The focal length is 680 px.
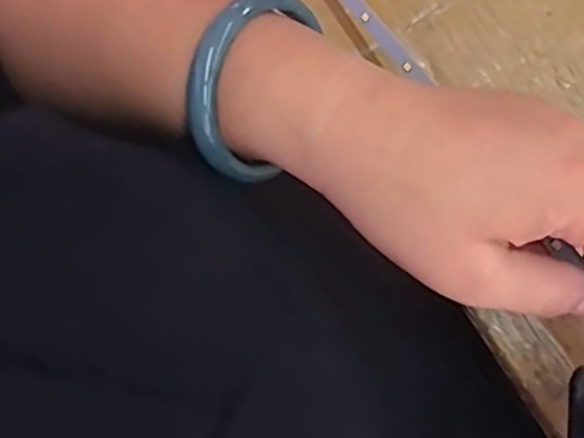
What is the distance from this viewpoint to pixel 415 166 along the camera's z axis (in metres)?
0.205

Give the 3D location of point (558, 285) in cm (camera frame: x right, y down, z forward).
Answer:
(8.9, 2.3, 22.1)

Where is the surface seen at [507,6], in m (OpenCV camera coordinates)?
(0.108, -0.107, 0.320)

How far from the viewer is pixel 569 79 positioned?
31.0cm

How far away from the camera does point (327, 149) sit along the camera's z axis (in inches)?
8.58

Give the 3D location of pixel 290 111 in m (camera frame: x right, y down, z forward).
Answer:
(0.000, -0.035, 0.222)

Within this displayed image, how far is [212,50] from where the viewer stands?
23.8 cm

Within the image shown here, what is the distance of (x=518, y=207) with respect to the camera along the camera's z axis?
0.198m

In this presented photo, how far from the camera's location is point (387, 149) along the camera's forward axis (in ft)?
0.688

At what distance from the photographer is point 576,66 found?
31.1 centimetres

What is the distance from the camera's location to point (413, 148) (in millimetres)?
208

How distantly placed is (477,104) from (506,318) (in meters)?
0.139

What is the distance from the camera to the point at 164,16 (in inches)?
9.91
